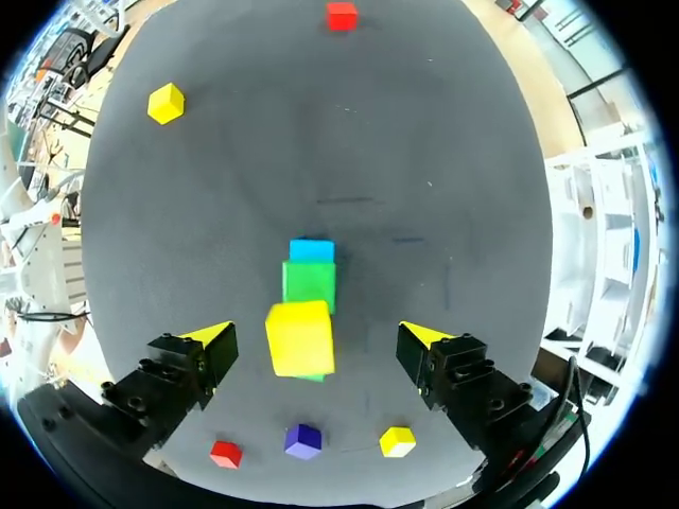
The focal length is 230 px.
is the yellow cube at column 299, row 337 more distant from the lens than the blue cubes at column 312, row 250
No
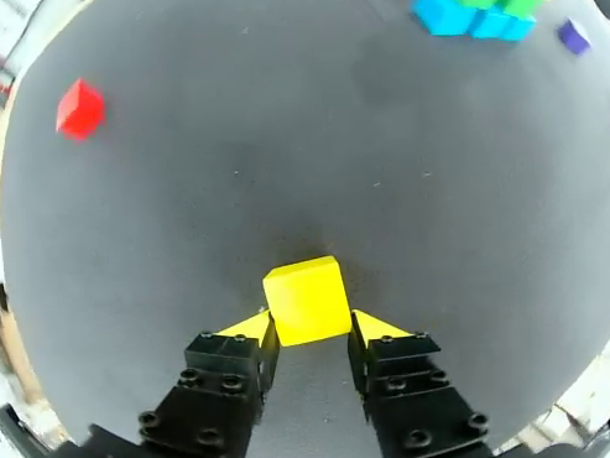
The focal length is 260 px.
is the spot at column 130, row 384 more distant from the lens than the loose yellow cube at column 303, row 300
Yes
